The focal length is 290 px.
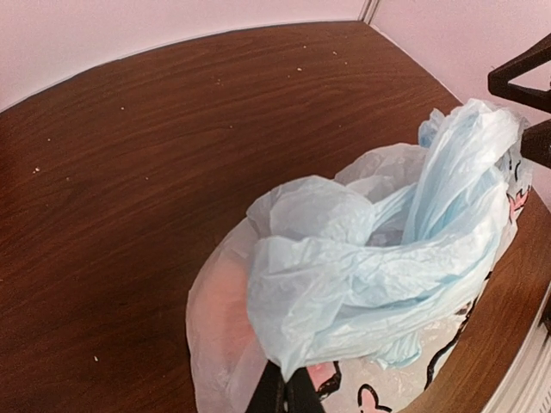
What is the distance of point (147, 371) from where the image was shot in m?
0.204

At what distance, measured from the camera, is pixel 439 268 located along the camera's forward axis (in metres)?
0.087

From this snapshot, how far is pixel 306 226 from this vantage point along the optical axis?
0.349 feet

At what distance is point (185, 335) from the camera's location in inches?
8.91

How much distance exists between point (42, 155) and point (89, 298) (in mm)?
206

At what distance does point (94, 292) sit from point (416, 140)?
0.462 m

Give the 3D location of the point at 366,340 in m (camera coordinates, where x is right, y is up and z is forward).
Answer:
(0.026, -0.038, 0.081)

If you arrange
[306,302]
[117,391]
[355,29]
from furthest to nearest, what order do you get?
1. [355,29]
2. [117,391]
3. [306,302]

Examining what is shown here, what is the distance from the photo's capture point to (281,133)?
0.355m

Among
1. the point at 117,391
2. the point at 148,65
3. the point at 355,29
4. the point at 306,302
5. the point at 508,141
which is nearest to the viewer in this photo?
the point at 306,302

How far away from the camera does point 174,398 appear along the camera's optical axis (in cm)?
19.8

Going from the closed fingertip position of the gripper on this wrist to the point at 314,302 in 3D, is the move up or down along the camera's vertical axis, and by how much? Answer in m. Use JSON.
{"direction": "up", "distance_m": 0.028}

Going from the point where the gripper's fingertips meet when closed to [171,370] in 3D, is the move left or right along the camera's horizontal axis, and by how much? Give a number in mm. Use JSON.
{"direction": "left", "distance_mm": 95}

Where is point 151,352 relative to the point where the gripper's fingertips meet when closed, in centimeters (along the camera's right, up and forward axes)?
(-11.4, -6.5, 12.0)

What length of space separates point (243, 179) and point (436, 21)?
608mm

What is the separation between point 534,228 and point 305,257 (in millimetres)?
539

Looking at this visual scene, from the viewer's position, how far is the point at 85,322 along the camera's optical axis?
0.209 meters

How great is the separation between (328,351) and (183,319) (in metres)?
0.191

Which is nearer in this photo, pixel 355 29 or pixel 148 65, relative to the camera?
pixel 148 65

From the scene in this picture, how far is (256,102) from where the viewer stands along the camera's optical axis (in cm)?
37.6

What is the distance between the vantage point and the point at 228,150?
327 millimetres

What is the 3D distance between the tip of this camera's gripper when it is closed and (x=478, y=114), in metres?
0.130

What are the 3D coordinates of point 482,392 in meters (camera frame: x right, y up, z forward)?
(0.233, -0.207, 0.239)

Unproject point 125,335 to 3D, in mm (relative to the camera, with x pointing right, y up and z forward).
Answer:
(-138, -105, 213)

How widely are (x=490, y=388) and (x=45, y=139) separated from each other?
2.105 feet

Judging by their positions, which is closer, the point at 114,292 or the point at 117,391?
the point at 117,391

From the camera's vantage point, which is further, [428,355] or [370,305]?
[428,355]
